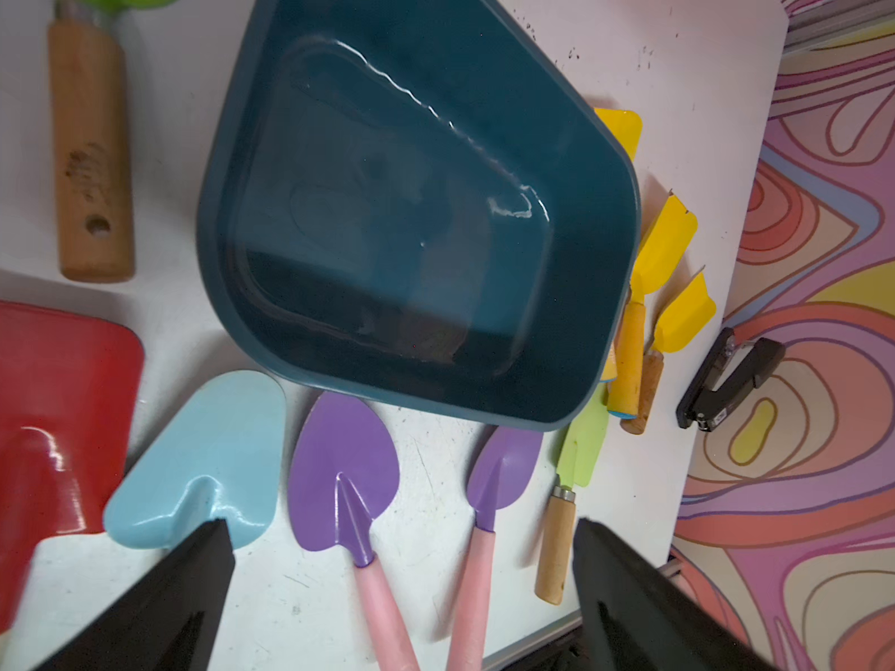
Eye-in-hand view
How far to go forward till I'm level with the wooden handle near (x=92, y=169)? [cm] Approx. 7.2 centimeters.
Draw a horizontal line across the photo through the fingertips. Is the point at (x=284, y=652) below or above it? The point at (x=284, y=652) appears below the fingertips in the photo.
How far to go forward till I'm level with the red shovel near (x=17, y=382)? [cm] Approx. 5.2 centimeters.
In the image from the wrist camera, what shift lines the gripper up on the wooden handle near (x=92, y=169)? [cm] Shift 10.2 centimeters left and 7.6 centimeters up.
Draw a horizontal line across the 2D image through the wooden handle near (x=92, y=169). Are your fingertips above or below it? The fingertips appear below the wooden handle near (x=92, y=169) in the 2D image.
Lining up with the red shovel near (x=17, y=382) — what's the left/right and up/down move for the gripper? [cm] About 13.9 centimeters left and 1.1 centimeters up.
